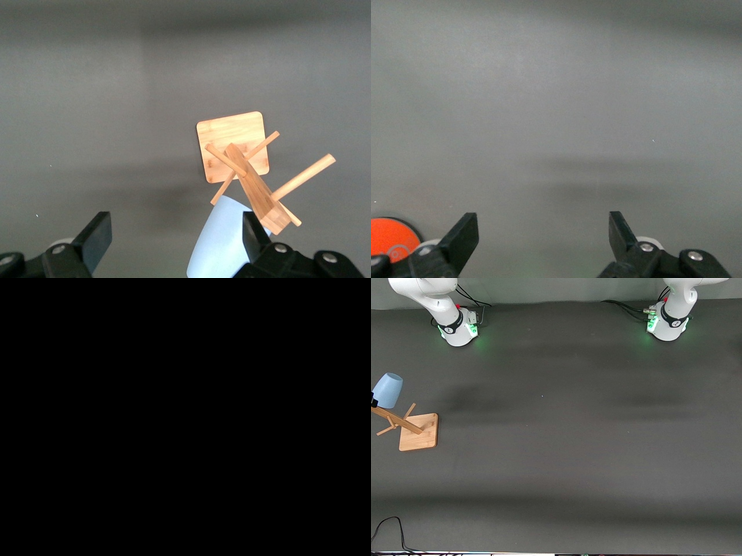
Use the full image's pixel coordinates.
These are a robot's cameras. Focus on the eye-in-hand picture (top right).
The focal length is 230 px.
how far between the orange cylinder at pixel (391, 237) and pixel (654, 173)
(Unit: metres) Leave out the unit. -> 0.676
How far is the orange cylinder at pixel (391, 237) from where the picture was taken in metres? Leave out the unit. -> 0.537
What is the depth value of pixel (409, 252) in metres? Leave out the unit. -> 0.540
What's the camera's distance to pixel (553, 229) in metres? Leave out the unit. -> 0.607
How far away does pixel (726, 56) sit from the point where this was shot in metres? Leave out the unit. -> 0.549
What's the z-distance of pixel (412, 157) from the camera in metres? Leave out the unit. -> 0.549
